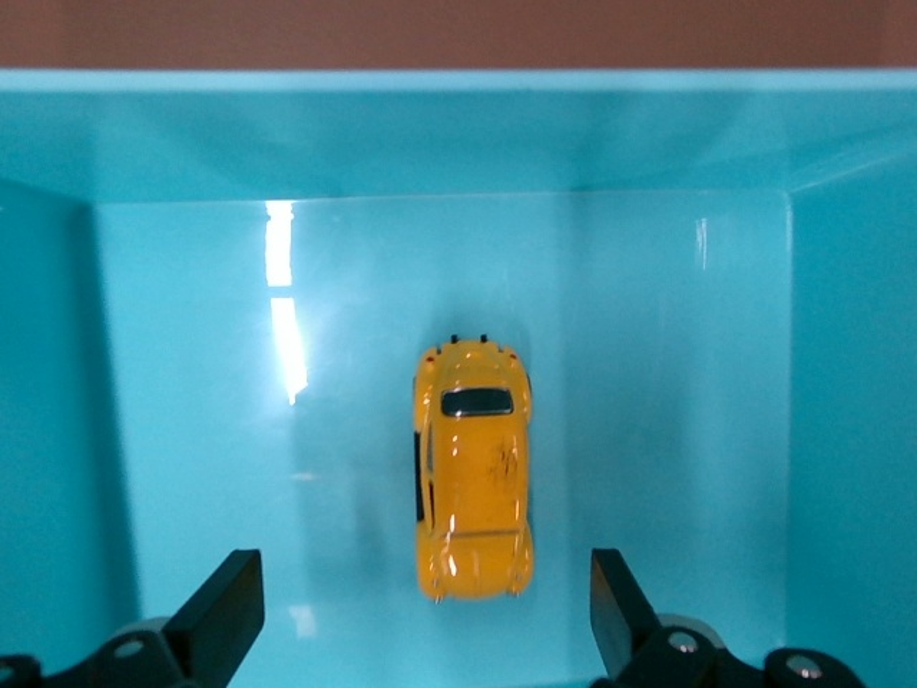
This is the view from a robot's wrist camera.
(1) How wide is the car where the fingers would close on it? Answer in mm. Digits only.
Solution: 42
(2) Give the true size of the car along its longest axis. Answer in mm. Digits only.
Solution: 94
(3) What's the depth of the car in this frame? Answer in mm. Digits only.
Solution: 198
